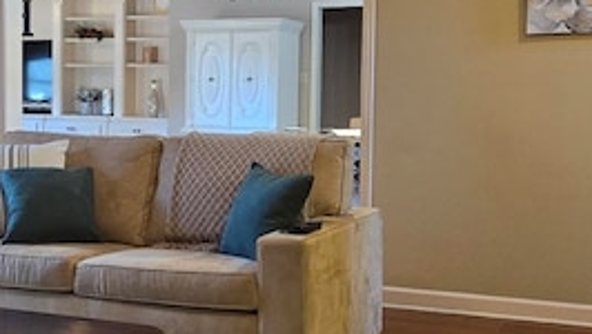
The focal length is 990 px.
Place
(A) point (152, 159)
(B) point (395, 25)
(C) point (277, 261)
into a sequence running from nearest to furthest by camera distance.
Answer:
(C) point (277, 261) < (A) point (152, 159) < (B) point (395, 25)

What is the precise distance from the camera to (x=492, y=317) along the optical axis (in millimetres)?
4973

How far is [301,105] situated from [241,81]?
614 mm

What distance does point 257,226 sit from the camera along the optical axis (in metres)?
3.69

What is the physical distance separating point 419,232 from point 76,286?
2.05m

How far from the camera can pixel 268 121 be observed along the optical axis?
29.9 feet

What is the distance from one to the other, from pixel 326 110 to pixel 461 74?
4647mm

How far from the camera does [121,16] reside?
990 cm

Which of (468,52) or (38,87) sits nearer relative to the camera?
(468,52)

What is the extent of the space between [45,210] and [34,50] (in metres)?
6.77

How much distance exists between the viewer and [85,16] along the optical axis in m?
10.3

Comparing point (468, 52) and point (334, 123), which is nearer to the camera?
point (468, 52)

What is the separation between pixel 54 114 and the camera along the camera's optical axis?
399 inches

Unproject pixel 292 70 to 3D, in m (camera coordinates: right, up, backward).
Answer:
(-0.04, 0.89, -9.13)

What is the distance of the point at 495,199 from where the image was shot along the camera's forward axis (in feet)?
16.4

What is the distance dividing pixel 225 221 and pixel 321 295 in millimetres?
696

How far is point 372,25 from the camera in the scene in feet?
17.0

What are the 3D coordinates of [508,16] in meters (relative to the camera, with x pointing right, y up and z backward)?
(1.03, 0.73, -4.91)

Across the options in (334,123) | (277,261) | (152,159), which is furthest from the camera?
(334,123)

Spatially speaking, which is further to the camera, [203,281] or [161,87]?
[161,87]

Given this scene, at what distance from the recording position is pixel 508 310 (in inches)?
196

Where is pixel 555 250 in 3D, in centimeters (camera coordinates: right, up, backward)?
(126, -41, -489)

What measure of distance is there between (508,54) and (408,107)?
567mm
